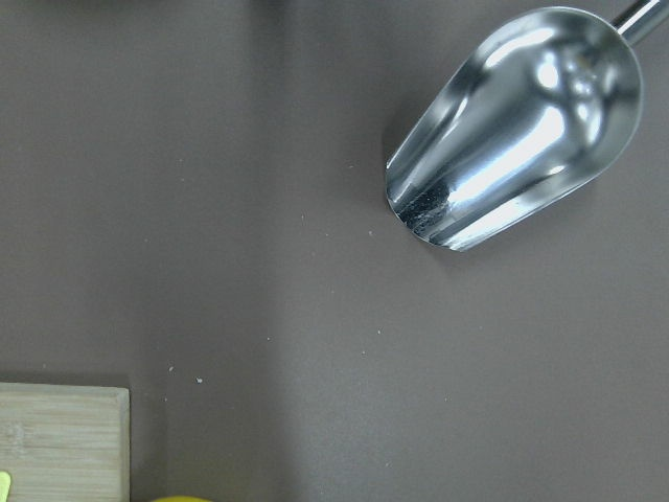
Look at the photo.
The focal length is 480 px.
Q: Guess how far pixel column 625, row 344 is from the lens. I need it in m. Digits only.
A: 0.30
Q: Pixel column 350, row 267 closer than 0.23m to the lens? Reply YES or NO.
A: NO
Q: What's the as-the-crow-flies distance from pixel column 527, row 191 to pixel column 499, row 458 in m? Digits only.
A: 0.17
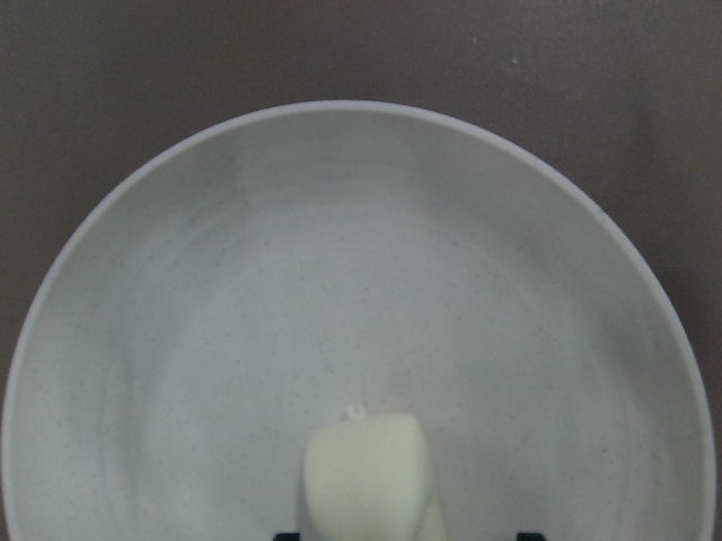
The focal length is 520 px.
Q: Guess how far pixel column 280, row 395 is from the lens. I need it in m. Digits only.
A: 0.17
Q: Pixel column 296, row 499 closer than 0.077m to the lens? Reply YES or NO.
A: NO
Q: What's the as-the-crow-flies distance from pixel column 133, row 200 to pixel column 51, row 205 in m? Digits only.
A: 0.05
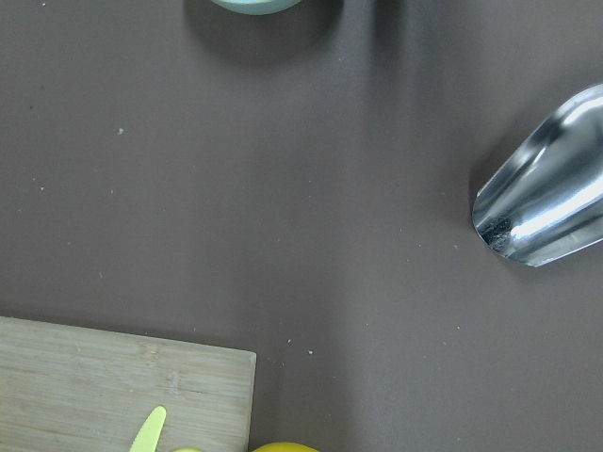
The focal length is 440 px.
Q: Guess how far pixel column 310, row 119 is from the lens. I need it in m. Digits only.
A: 0.36
Q: Pixel column 248, row 73 closer than 0.2m to the lens? Reply YES or NO.
A: NO
Q: What's the as-the-crow-flies distance from pixel column 370, row 28 to pixel column 227, row 60 in m? Digits only.
A: 0.12
